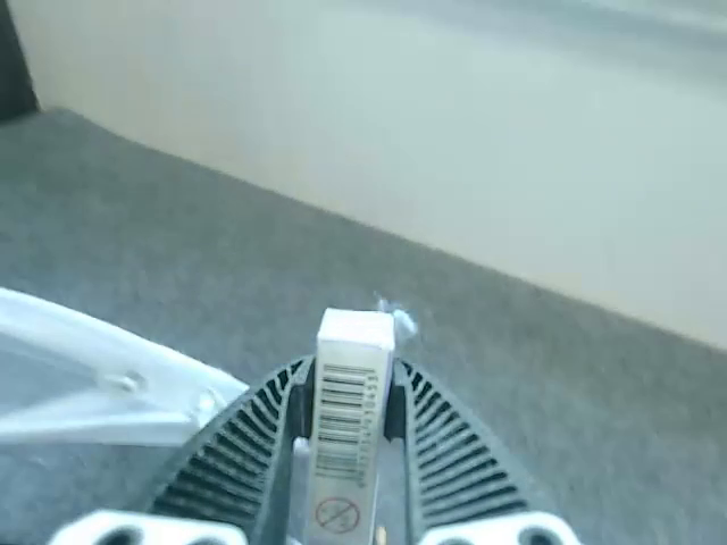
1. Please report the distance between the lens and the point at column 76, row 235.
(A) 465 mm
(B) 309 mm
A
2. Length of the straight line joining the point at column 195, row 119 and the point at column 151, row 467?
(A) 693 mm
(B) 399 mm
B
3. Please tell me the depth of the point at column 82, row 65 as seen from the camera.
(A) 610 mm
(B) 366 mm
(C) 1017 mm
A
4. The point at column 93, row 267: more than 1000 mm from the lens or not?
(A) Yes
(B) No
B
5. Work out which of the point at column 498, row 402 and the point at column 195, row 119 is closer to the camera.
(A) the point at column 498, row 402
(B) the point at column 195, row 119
A
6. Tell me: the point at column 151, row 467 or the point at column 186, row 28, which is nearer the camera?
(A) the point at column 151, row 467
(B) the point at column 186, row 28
A
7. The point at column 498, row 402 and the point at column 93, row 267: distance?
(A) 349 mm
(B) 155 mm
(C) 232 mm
A
